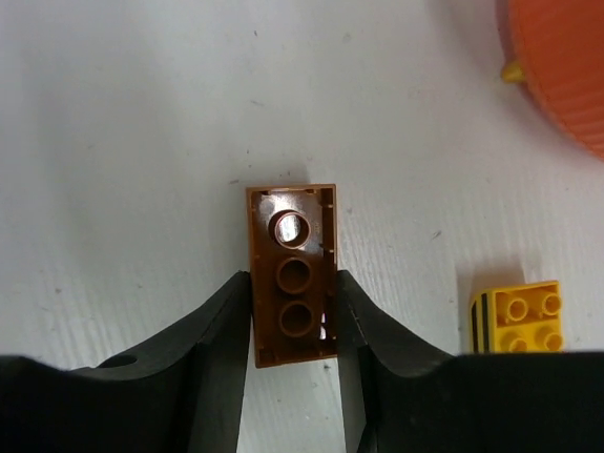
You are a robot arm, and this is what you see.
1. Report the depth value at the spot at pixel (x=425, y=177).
6.9 in
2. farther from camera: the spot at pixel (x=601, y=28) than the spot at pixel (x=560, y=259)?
no
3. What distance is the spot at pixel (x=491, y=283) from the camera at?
7.2 in
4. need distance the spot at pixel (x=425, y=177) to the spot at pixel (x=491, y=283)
2.2 in
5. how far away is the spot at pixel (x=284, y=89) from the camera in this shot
6.4 in
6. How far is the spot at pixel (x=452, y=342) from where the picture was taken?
7.1 in
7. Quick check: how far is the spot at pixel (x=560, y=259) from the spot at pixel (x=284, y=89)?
5.8 in
